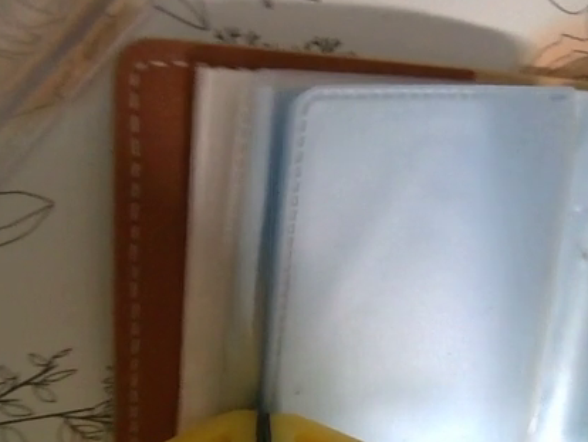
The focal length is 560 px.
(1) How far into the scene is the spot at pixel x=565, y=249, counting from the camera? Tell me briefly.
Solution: 0.113 metres, roughly.
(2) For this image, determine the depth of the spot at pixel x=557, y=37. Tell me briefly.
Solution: Roughly 0.110 metres.
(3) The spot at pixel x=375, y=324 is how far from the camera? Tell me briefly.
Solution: Approximately 0.096 metres.
